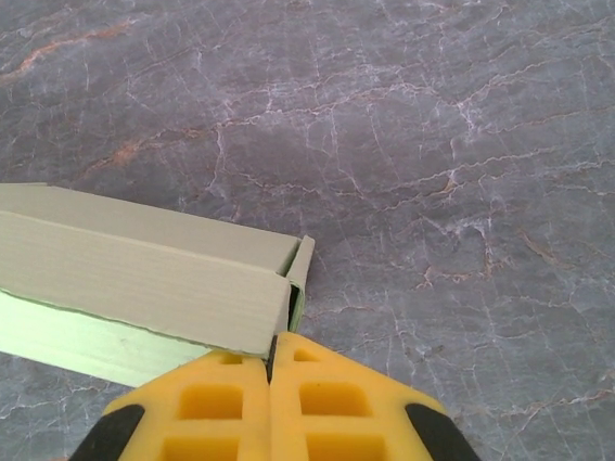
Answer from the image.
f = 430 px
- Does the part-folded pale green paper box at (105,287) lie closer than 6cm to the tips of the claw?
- Yes
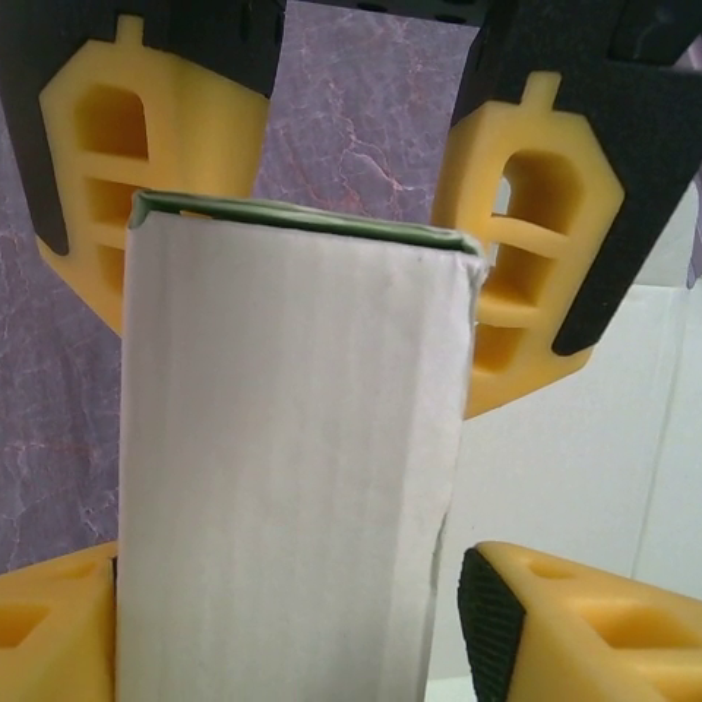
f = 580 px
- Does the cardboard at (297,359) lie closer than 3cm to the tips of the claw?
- No
